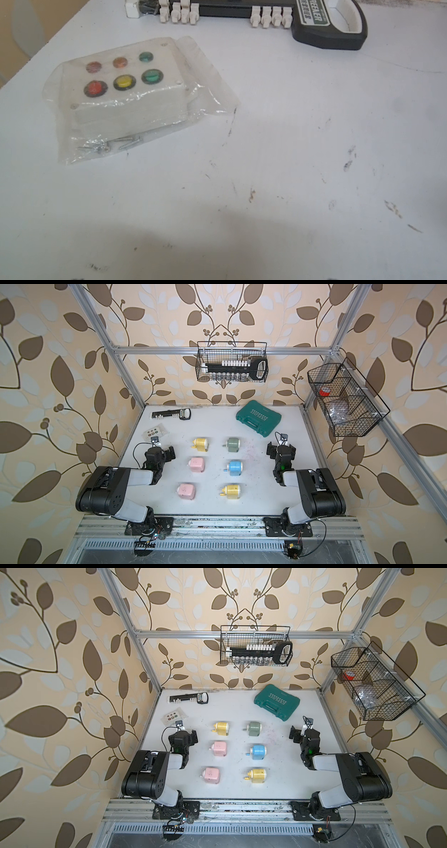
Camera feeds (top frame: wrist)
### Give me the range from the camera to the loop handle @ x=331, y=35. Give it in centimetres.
26.7

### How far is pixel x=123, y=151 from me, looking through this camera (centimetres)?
18.6

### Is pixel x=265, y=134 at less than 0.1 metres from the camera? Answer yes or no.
no

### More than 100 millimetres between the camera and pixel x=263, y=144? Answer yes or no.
yes

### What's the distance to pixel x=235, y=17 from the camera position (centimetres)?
30.6

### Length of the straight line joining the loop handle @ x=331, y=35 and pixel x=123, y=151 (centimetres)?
23.5

